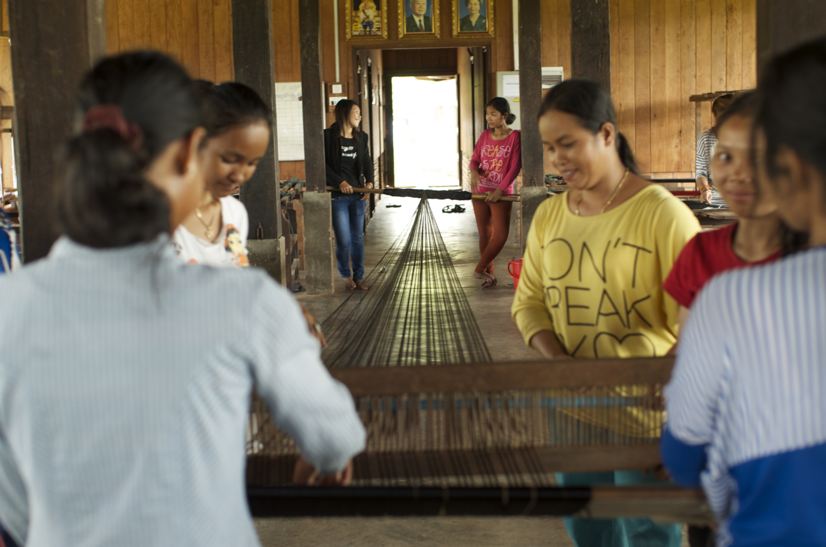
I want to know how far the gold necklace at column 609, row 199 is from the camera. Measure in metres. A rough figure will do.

1.9m.

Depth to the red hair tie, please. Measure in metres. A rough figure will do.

1.4m.

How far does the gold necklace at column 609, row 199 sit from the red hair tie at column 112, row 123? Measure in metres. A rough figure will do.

0.9m.

